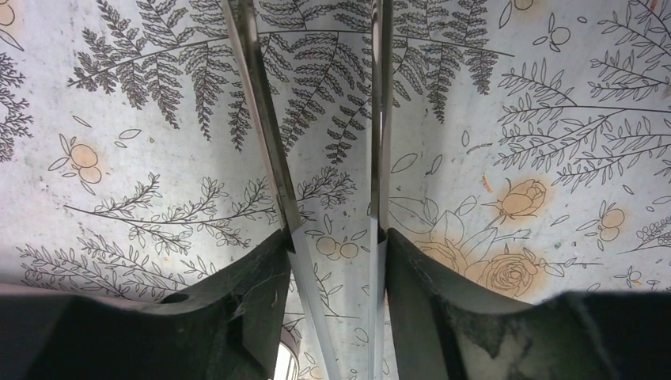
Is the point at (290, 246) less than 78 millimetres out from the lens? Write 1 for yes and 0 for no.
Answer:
0
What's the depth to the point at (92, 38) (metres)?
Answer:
0.121 metres.
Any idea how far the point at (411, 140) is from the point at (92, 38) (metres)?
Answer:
0.123 metres.
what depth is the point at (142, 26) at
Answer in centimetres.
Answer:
12.0 centimetres.
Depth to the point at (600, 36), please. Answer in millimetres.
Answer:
125 millimetres.
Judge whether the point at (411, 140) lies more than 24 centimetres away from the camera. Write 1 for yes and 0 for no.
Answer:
0
